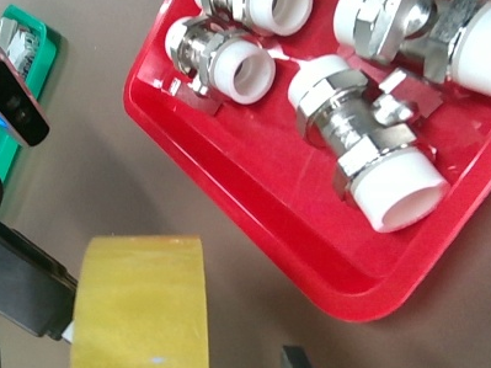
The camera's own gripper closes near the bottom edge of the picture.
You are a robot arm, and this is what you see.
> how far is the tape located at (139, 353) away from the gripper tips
The fingertips are 0.4 cm from the tape located at (139, 353).
